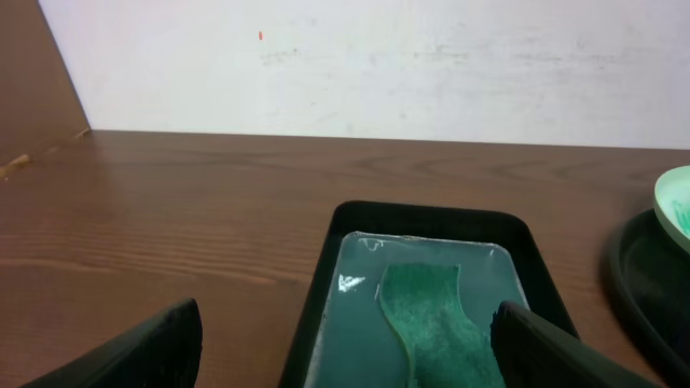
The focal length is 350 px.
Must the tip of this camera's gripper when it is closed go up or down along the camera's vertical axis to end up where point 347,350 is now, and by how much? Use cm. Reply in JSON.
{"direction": "down", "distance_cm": 8.2}

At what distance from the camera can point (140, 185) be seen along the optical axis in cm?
47.4

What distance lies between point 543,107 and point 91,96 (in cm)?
74.6

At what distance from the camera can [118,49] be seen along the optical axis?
543mm

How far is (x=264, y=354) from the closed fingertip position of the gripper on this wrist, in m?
0.198

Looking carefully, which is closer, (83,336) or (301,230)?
(83,336)

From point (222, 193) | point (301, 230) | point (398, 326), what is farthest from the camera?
point (222, 193)

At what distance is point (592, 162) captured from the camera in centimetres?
52.7

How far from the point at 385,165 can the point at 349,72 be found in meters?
0.154

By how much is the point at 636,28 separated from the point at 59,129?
884mm

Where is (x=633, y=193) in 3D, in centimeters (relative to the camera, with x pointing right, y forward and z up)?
(37.4, 45.4, 0.2)

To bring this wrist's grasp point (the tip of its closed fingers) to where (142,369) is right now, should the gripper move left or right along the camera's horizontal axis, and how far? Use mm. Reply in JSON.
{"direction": "left", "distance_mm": 40}

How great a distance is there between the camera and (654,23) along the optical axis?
471 mm

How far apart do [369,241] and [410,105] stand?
282 millimetres

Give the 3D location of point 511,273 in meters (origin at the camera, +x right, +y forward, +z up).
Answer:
(0.153, 0.326, -0.073)

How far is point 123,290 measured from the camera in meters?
0.315

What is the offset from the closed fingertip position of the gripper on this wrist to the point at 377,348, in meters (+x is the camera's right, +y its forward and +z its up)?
(0.023, 0.165, -0.081)

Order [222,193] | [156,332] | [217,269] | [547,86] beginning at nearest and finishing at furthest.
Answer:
1. [156,332]
2. [217,269]
3. [222,193]
4. [547,86]

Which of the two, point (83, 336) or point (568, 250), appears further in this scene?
point (568, 250)

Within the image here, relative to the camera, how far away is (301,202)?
0.438 meters

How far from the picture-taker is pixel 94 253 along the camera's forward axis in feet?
1.173

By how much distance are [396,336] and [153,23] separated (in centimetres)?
55.2

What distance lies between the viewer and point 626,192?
456mm

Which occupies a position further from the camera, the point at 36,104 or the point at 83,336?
the point at 36,104

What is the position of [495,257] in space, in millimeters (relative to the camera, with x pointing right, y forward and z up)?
(145, 344, -61)

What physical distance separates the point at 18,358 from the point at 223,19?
457mm

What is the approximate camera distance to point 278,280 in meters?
0.326
